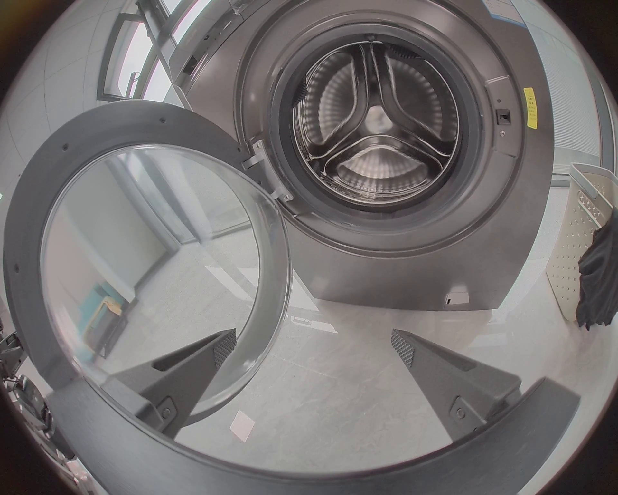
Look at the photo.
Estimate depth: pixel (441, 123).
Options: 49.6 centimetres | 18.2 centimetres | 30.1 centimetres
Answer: 30.1 centimetres
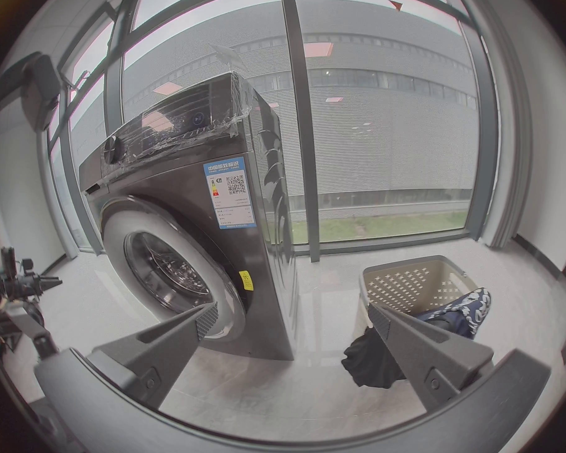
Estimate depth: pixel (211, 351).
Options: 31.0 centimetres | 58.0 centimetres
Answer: 58.0 centimetres
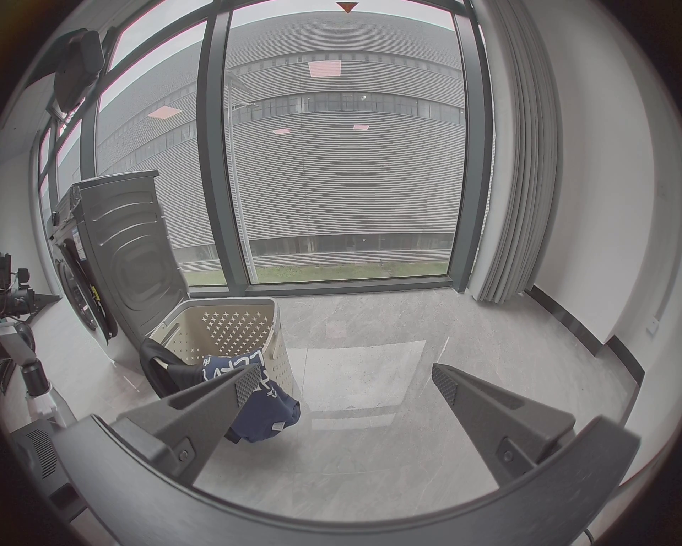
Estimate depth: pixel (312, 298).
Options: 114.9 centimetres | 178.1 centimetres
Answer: 114.9 centimetres
